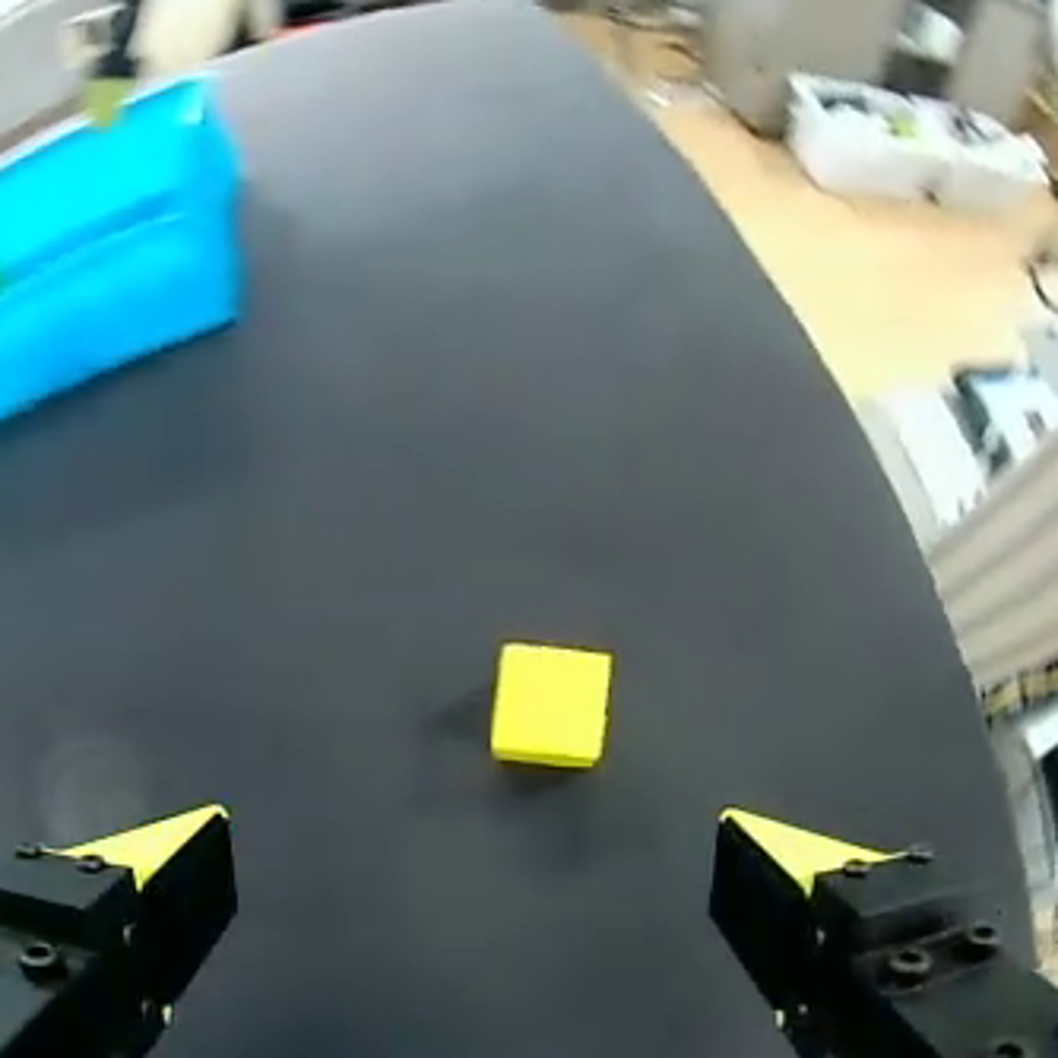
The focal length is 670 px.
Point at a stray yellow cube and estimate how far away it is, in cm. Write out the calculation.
Pixel: (549, 720)
Edge pixels: (545, 766), (558, 646)
Apparent span = √((558 - 545)² + (766 - 646)²) = 121 px
True span ≈ 3.4 cm
Depth = focal length · true span / apparent span = 670 · 3.4 / 121 = 18.8 cm
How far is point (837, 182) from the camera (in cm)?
138.7
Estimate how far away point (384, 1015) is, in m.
0.177
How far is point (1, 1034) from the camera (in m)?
0.040
